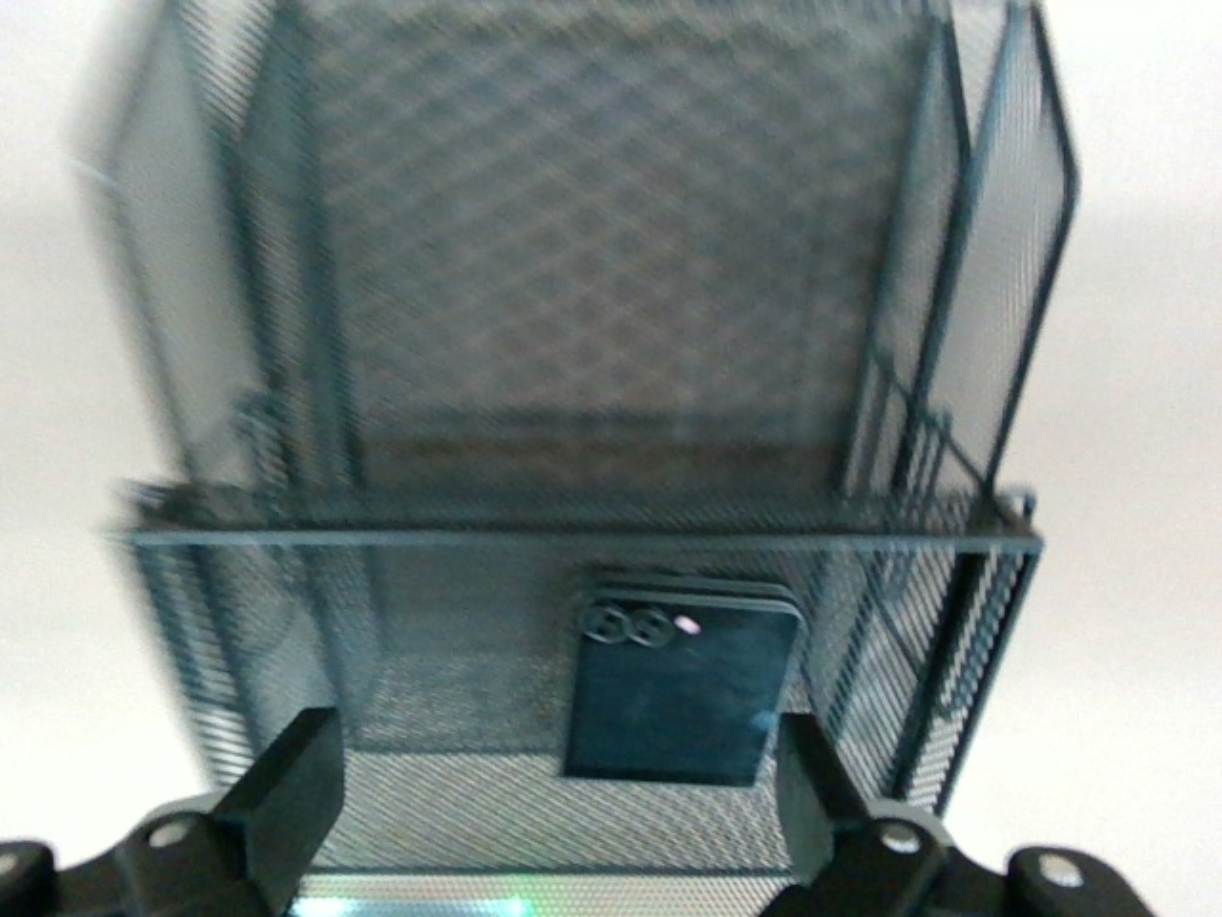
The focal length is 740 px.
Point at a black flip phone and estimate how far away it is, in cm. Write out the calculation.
Position in the image: (678, 684)
Endpoints: (576, 674), (784, 686)
Size in the image = √((784 − 576)² + (686 − 674)²) = 208 px
Physical size ≈ 7.0 cm
Depth = focal length × physical size ÷ size in the image = 740 × 7.0 ÷ 208 = 24.9 cm
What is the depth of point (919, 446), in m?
0.279
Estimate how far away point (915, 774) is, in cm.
26.8
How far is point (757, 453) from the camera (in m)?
0.355
